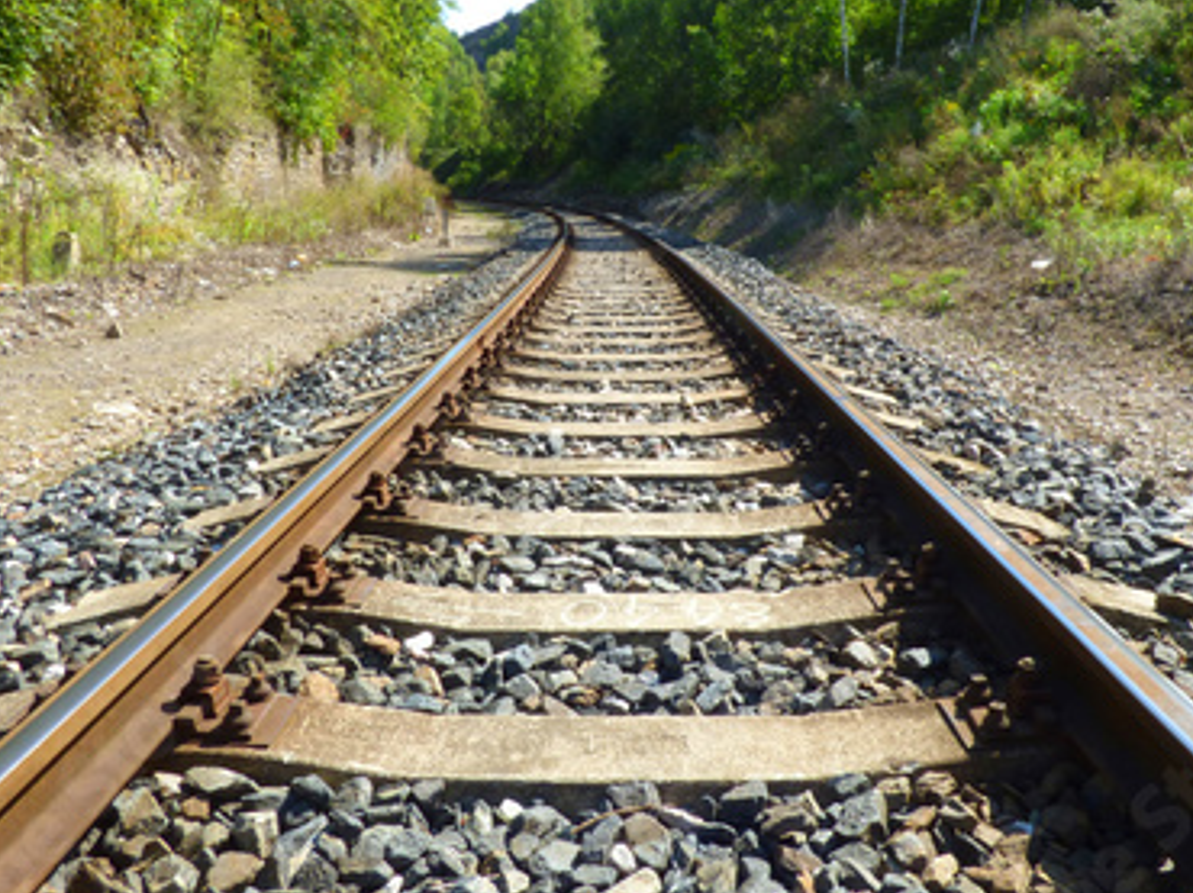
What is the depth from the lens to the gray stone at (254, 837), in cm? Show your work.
Edges: (262, 809), (262, 860)
Physical span parallel to the image plane ≈ 9.4 cm
Span in pixels = 860 − 809 = 51 px
Focal length ≈ 800 px
Depth = focal length × physical span ÷ span in pixels = 800 × 9.4 ÷ 51 = 147.5 cm
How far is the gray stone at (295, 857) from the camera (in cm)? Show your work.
Edges: (317, 816), (280, 890)
Physical span parallel to the image plane ≈ 14.6 cm
Span in pixels = √((317 − 280)² + (890 − 816)²) = 83 px
Depth = focal length × physical span ÷ span in pixels = 800 × 14.6 ÷ 83 = 140.7 cm
